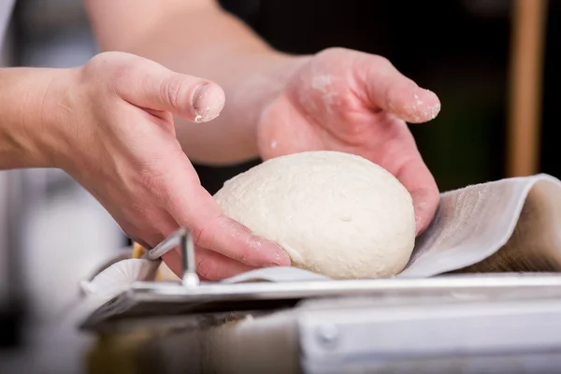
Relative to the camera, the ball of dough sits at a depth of 74.4 cm.
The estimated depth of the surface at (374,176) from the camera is 77.9 cm.
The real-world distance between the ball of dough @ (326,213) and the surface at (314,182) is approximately 2.7 cm.
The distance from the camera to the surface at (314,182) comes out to 75.9 cm.
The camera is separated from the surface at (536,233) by 69.3 cm.
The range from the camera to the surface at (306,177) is 76.4 cm.
